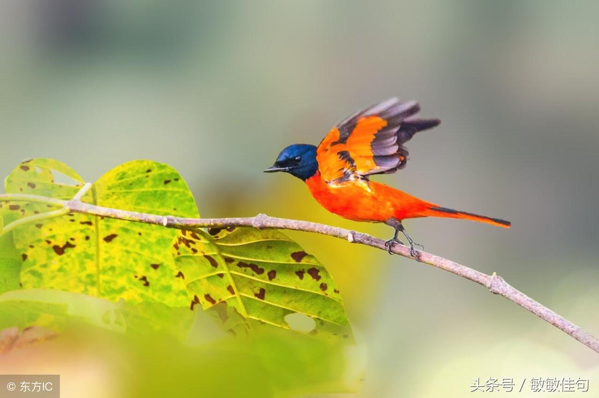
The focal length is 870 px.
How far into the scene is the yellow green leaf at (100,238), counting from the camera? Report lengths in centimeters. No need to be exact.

That's 54 cm.

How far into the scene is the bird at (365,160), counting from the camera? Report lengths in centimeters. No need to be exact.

That's 53 cm.

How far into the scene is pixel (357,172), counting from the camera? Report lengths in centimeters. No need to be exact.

That's 53 cm.

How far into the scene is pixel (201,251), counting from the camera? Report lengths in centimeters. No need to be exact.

That's 53 cm.

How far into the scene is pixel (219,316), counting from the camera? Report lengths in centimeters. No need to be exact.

That's 55 cm.

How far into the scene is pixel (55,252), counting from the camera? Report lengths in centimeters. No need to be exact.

That's 54 cm.

